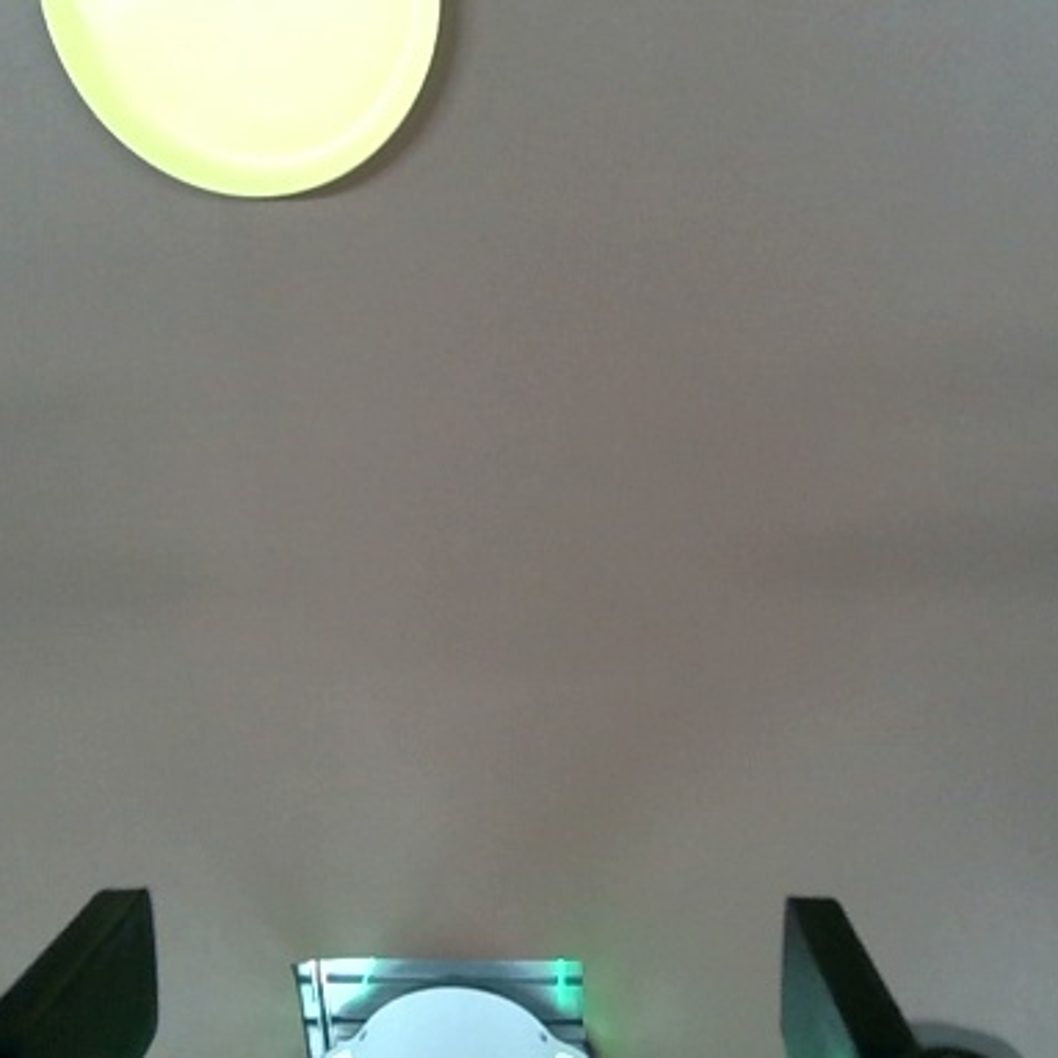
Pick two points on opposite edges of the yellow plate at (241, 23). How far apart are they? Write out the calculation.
Physical span ≈ 18.1 cm
Edges: (51, 33), (437, 33)
Apparent span = 437 - 51 = 386 px
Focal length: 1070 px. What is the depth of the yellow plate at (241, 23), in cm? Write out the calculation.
Depth = focal length · physical span / apparent span = 1070 · 18.1 / 386 = 50.2 cm
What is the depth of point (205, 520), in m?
0.61
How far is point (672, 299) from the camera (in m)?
0.56
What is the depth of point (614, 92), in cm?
51.9
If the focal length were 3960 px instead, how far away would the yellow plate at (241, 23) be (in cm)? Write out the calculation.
Depth = focal length · physical span / apparent span = 3960 · 18.1 / 386 = 185.7 cm
